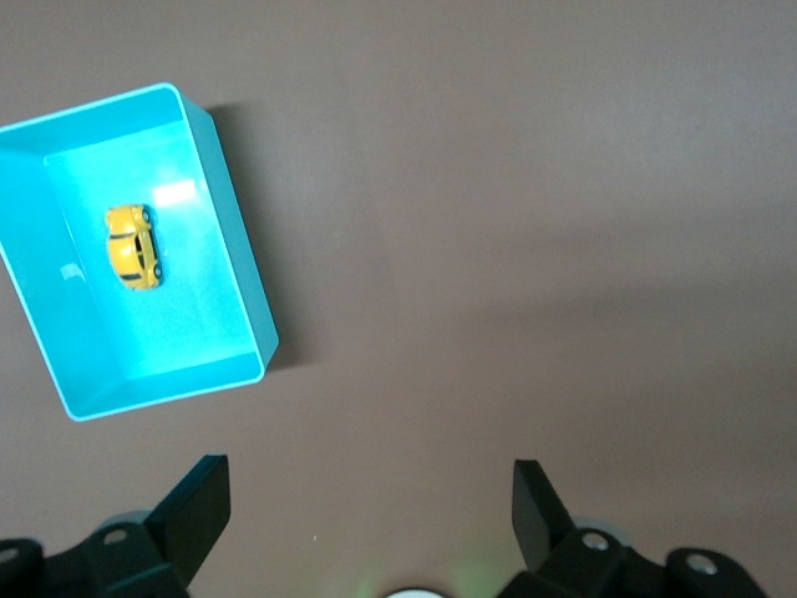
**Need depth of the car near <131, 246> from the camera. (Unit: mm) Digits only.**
572

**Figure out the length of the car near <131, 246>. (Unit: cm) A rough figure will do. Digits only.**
10

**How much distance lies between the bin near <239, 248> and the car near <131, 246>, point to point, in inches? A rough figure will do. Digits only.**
5

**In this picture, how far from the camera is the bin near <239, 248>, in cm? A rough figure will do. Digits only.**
56

